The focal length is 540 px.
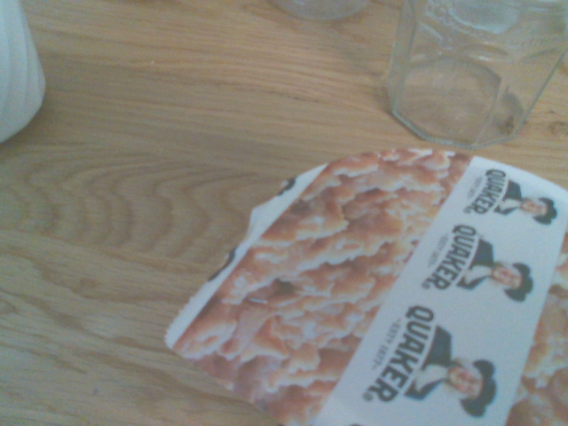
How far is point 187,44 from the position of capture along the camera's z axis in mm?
296

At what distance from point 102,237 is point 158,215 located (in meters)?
0.025

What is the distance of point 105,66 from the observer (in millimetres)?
284

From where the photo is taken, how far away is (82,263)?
0.722ft

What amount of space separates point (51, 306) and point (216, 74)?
14.3cm

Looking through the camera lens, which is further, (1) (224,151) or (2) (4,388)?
(1) (224,151)

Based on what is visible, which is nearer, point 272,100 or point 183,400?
point 183,400

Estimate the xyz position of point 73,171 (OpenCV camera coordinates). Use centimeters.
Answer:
(-9.5, -1.9, 24.5)

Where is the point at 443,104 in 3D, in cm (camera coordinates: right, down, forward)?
(7.3, -5.1, 24.8)

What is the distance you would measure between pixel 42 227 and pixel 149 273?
0.052 m

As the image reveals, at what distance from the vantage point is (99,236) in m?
0.227

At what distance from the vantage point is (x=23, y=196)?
23.7 cm

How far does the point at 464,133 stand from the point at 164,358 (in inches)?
6.61

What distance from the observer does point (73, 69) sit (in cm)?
28.1

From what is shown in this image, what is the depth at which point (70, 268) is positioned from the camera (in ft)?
0.717

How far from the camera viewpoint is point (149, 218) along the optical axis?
0.233 meters

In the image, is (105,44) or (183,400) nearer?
(183,400)

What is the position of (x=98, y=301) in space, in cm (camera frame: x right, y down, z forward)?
(-7.2, 3.4, 21.1)

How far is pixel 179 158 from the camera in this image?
0.252m

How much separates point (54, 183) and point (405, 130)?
0.166 metres

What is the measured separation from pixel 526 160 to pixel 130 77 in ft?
0.661
